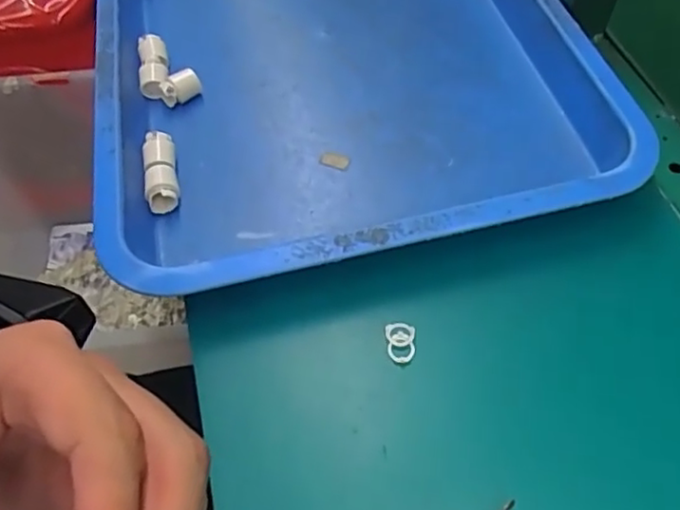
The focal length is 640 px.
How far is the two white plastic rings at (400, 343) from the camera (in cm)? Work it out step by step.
Edges: (399, 322), (399, 365)
True size: about 2.4 cm
Size in pixels = 365 - 322 = 43 px
Distance from the camera = focal length * true size / size in pixels = 640 * 2.4 / 43 = 35.7 cm
